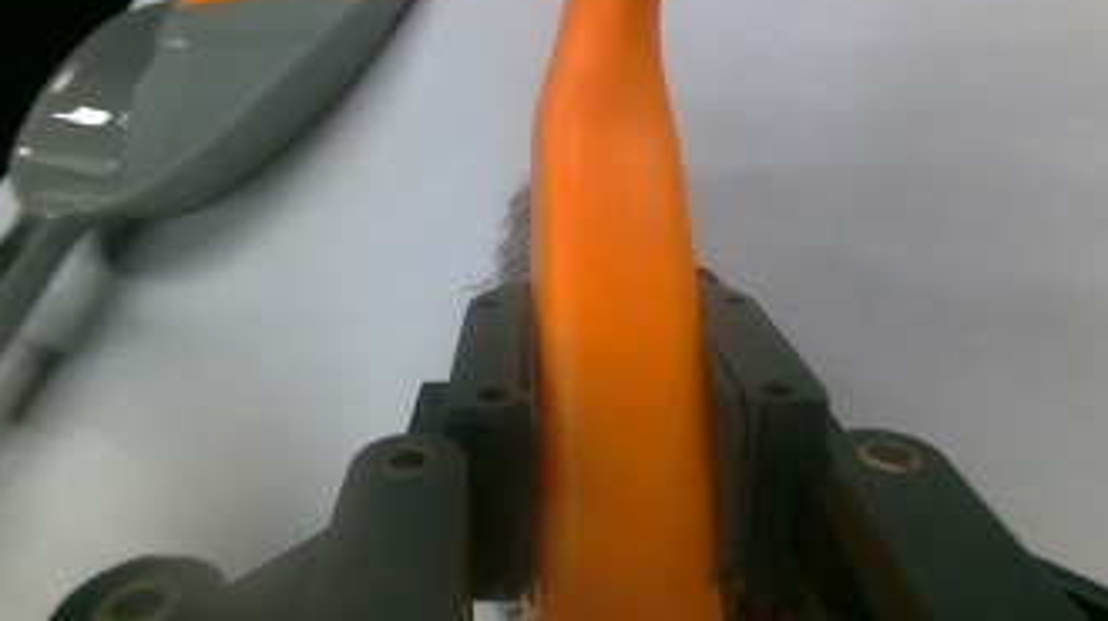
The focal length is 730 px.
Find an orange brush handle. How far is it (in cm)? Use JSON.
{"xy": [626, 609], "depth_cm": 7.2}
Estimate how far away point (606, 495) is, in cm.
7.7
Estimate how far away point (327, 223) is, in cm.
24.5
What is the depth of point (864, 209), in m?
0.160
